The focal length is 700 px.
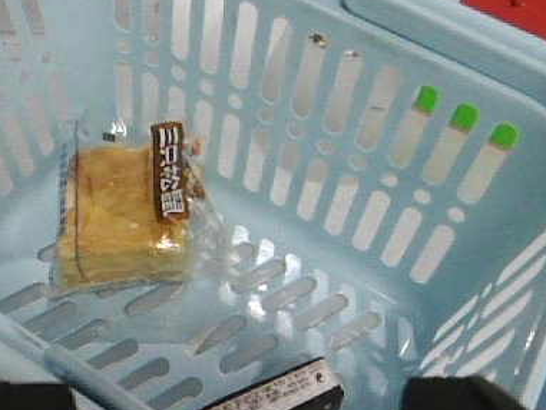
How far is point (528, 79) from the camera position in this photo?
30.1cm

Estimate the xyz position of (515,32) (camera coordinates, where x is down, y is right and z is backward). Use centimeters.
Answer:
(-7.0, 9.9, -30.3)

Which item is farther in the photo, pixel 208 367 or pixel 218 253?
pixel 218 253

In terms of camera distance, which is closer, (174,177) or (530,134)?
(530,134)

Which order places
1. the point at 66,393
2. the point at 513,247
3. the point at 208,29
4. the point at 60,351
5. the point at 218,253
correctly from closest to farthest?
the point at 66,393, the point at 60,351, the point at 513,247, the point at 208,29, the point at 218,253

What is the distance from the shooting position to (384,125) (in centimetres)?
35.0

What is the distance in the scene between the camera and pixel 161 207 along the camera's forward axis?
1.247 ft

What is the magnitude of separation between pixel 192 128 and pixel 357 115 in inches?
4.54

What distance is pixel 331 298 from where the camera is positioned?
0.428 metres

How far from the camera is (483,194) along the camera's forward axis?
0.347 metres

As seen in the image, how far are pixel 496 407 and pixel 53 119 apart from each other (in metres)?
0.371

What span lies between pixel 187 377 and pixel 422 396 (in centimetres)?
29.5

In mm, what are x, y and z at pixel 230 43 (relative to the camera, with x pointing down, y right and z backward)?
(-82, -22, -366)

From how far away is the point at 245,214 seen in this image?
17.74 inches

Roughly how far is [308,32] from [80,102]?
6.65 inches

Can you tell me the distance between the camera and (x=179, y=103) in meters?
0.418

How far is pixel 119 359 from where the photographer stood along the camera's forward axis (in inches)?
15.35

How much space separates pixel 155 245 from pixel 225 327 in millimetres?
68

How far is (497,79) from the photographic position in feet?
1.011

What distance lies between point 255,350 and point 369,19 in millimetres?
191

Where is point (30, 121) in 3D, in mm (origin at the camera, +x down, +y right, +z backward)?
(-49, -142, -408)

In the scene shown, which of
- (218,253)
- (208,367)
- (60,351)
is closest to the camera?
(60,351)
